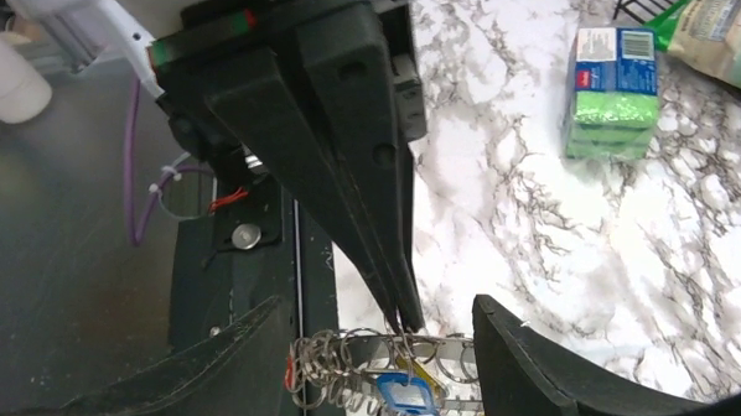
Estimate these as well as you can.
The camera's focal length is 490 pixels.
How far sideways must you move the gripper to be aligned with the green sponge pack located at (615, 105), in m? Right 0.204 metres
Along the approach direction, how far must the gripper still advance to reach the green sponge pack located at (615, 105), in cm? 29.5 centimetres
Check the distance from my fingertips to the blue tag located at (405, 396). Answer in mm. 73 millimetres
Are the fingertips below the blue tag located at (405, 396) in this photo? No
